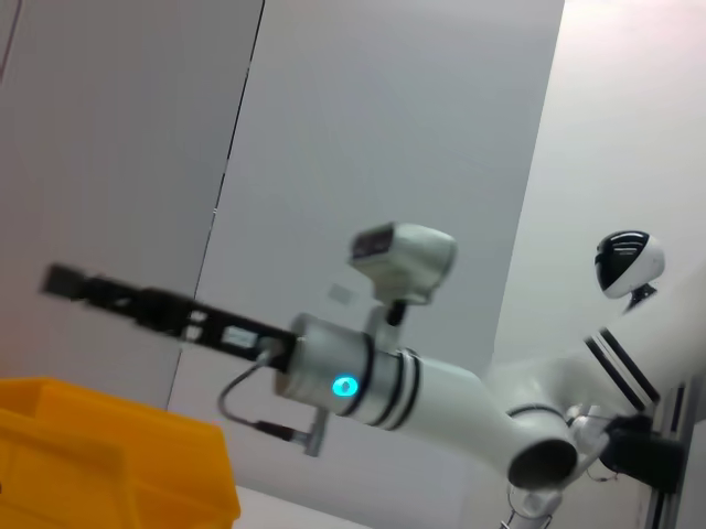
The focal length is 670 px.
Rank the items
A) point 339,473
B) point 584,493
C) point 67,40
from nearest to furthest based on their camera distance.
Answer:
point 67,40
point 339,473
point 584,493

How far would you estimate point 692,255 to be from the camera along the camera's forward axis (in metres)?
2.245

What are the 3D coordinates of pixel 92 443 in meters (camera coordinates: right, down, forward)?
(-0.164, 0.115, 0.440)

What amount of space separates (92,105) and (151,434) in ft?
1.034

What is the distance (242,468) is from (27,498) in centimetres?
43.9

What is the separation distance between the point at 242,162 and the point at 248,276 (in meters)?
0.158

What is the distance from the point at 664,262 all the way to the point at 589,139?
0.509 metres

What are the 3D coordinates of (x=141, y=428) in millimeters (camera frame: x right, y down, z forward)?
(-173, 137, 574)

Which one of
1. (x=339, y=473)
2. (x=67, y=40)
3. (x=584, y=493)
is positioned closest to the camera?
(x=67, y=40)

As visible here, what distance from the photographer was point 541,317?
7.506 ft

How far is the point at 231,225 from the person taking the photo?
91.9 centimetres

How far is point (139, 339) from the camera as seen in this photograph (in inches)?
31.67

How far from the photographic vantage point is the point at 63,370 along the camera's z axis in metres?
0.678

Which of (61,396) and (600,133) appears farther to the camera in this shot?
(600,133)

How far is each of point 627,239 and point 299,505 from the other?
1.630 meters

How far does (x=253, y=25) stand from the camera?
0.930 metres

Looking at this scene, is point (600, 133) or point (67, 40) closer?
point (67, 40)

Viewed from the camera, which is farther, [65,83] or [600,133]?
[600,133]

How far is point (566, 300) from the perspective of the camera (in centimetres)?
228.1

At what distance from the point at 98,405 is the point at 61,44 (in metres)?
0.317

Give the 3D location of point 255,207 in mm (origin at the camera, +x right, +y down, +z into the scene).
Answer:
(-123, -81, 915)

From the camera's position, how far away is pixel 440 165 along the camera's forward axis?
87.5 centimetres

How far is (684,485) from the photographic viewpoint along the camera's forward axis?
1774mm
